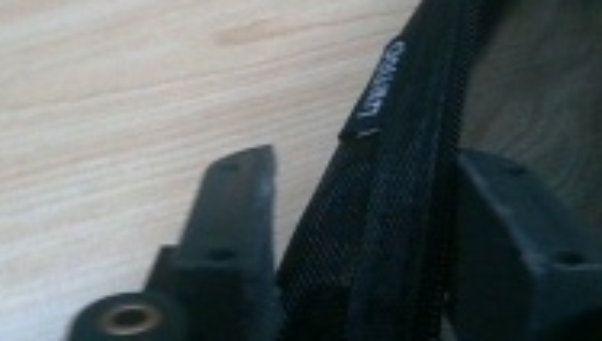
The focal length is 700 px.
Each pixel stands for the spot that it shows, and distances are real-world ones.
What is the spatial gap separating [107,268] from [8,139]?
0.050 meters

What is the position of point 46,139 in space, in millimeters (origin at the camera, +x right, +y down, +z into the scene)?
(-69, -8, 189)

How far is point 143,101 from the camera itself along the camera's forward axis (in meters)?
0.199

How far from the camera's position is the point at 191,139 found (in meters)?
0.192

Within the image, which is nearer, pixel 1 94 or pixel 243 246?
pixel 243 246

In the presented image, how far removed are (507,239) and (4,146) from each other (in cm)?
14.9

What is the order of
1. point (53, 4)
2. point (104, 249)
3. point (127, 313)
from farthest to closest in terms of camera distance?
point (53, 4) > point (104, 249) > point (127, 313)

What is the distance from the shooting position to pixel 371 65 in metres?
0.212

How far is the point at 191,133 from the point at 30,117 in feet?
0.148

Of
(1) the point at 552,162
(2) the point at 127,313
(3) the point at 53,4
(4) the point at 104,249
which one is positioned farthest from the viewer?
(3) the point at 53,4

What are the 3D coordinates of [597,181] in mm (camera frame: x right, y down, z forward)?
(81, 3, 190)

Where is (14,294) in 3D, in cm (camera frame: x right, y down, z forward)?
(-6.8, 2.9, 16.3)

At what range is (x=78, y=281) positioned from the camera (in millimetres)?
166

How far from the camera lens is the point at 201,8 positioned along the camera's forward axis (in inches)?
8.76

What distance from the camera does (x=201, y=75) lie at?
0.206 meters

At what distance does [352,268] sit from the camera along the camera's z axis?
0.327 feet

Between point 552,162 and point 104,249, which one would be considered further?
point 552,162

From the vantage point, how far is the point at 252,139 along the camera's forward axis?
0.634 ft

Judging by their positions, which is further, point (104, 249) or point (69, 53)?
point (69, 53)

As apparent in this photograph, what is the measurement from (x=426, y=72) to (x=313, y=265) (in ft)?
0.141

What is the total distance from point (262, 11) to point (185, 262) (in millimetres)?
157

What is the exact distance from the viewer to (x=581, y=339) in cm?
7.6

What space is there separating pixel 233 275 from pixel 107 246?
0.103 metres
